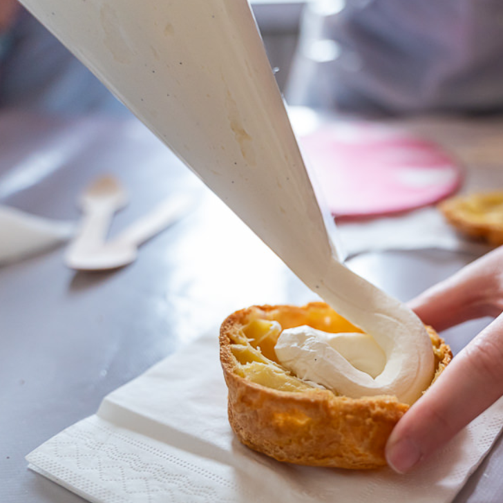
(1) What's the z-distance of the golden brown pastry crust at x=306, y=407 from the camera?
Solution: 234 mm
